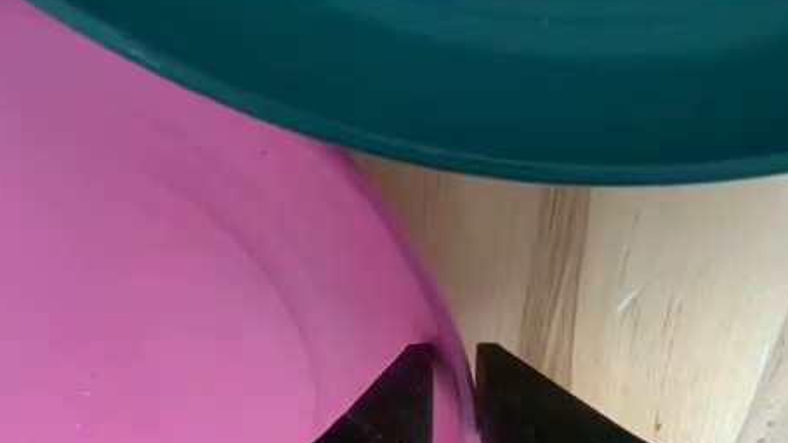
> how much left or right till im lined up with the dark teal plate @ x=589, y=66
0.018 m to the right
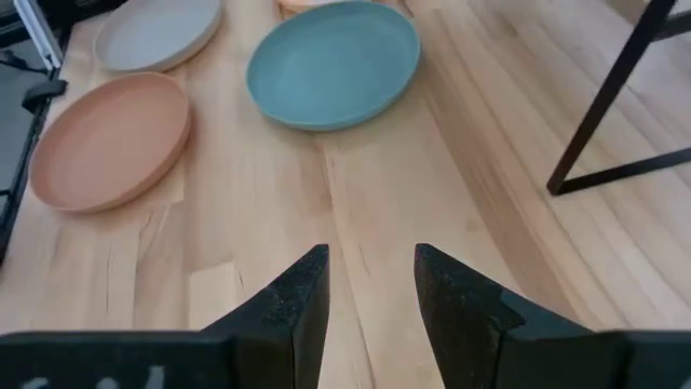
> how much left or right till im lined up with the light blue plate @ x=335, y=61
0.020 m to the left
